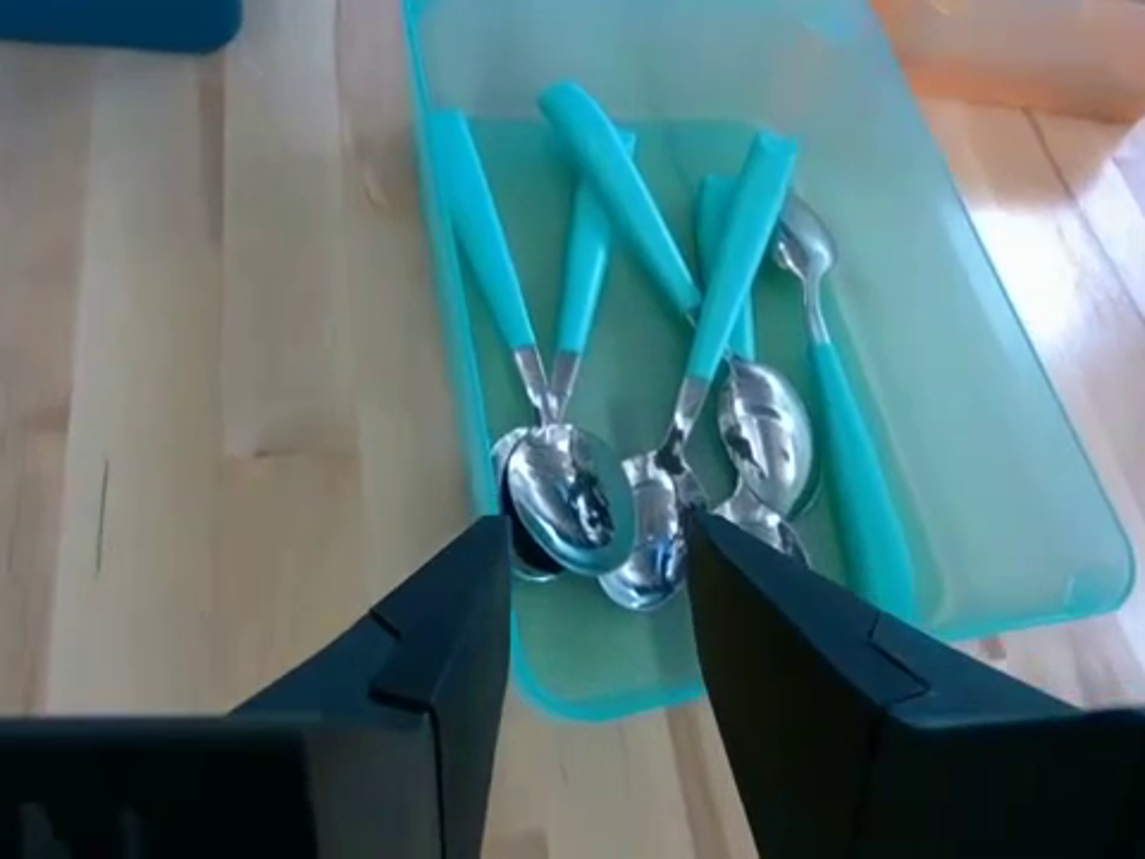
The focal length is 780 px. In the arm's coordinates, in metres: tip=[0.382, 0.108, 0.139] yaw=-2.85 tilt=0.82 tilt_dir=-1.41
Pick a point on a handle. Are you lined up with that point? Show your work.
Handle: at (466, 189)
Where the gripper would land, going straight down: (516, 693)
Gap right in the picture: about -0.025 m
Gap up in the picture: about 0.178 m
Picture right, in the arm's axes = (cos(yaw), sin(yaw)) = (cos(-2.85), sin(-2.85)) = (-0.958, -0.287)
Picture up, in the arm's axes = (-sin(yaw), cos(yaw)) = (0.287, -0.958)
Move = gap right * picture right + gap up * picture up = -0.025 * (-0.958, -0.287) + 0.178 * (0.287, -0.958) = (0.075, -0.163) m
Target = tip + move = (0.382, 0.108) + (0.075, -0.163) = (0.457, -0.055) m
Distance to move = sqrt(0.075^2 + (-0.163)^2) = 0.179 m
Lined up (within 0.02 m)? 0.179 >= 0.02, so no
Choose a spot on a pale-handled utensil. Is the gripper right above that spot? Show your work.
Pale-handled utensil: at (805, 249)
Where the gripper would land, going straight down: (516, 693)
Gap right in the picture: about 0.113 m
Gap up in the picture: about 0.172 m
Picture right, in the arm's axes = (cos(yaw), sin(yaw)) = (cos(-2.85), sin(-2.85)) = (-0.958, -0.287)
Picture up, in the arm's axes = (-sin(yaw), cos(yaw)) = (0.287, -0.958)
Move = gap right * picture right + gap up * picture up = 0.113 * (-0.958, -0.287) + 0.172 * (0.287, -0.958) = (-0.059, -0.197) m
Target = tip + move = (0.382, 0.108) + (-0.059, -0.197) = (0.323, -0.089) m
Distance to move = sqrt((-0.059)^2 + (-0.197)^2) = 0.206 m
Lined up (within 0.02 m)? 0.206 >= 0.02, so no
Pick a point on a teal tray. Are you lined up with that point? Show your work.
Teal tray: at (1017, 540)
Where the gripper would land, going straight down: (516, 693)
Gap right in the picture: about 0.192 m
Gap up in the picture: about 0.060 m
Picture right, in the arm's axes = (cos(yaw), sin(yaw)) = (cos(-2.85), sin(-2.85)) = (-0.958, -0.287)
Picture up, in the arm's axes = (-sin(yaw), cos(yaw)) = (0.287, -0.958)
Move = gap right * picture right + gap up * picture up = 0.192 * (-0.958, -0.287) + 0.060 * (0.287, -0.958) = (-0.167, -0.113) m
Target = tip + move = (0.382, 0.108) + (-0.167, -0.113) = (0.215, -0.005) m
Distance to move = sqrt((-0.167)^2 + (-0.113)^2) = 0.202 m
Lined up (within 0.02 m)? 0.202 >= 0.02, so no
